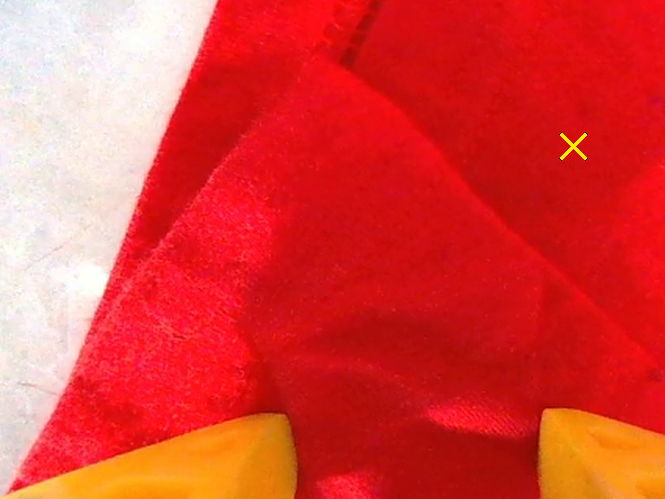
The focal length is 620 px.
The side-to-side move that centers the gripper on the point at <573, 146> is 0.9 in right.
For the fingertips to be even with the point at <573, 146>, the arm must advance 0.5 in.
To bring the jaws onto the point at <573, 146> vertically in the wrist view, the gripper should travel 1.7 in up.
